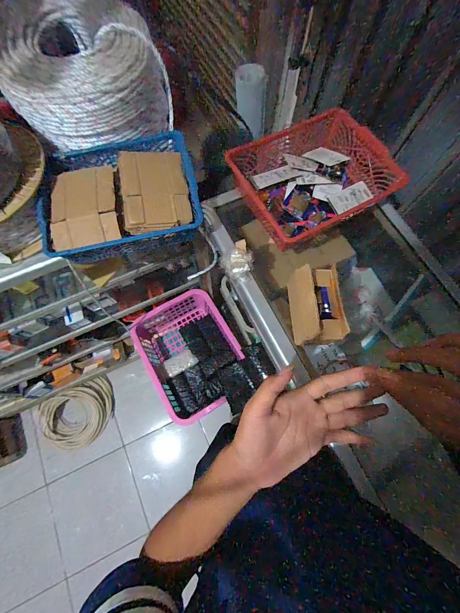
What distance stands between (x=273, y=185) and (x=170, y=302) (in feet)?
1.998

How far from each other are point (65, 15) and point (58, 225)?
40.8cm

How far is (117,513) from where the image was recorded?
1.258 meters

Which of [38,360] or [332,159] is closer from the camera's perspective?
[332,159]

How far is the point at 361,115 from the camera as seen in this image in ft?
1.697

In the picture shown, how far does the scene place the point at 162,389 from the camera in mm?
866

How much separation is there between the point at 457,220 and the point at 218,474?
1.853 ft

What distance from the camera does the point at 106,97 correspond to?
44.5cm

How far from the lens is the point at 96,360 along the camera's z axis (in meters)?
1.209

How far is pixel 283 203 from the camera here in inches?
21.47

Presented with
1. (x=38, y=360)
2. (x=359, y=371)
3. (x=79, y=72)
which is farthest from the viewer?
(x=38, y=360)

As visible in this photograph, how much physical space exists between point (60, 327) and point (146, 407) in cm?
65.9

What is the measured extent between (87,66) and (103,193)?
0.656 ft

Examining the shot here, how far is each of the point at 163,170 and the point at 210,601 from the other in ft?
2.174

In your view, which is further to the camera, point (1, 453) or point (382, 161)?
point (1, 453)

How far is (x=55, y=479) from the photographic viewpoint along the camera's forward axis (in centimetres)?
122.1

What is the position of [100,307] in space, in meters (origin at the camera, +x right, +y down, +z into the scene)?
(-0.453, 0.004, 0.910)

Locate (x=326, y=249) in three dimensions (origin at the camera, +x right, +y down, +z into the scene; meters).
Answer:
(0.228, -0.134, 0.615)

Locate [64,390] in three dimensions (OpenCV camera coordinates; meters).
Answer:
(-0.802, 0.406, 1.259)

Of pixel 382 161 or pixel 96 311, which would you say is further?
pixel 96 311

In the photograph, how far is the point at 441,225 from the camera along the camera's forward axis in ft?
1.590

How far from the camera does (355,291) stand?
0.672 meters

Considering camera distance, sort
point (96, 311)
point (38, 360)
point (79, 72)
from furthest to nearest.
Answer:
point (38, 360) > point (96, 311) > point (79, 72)
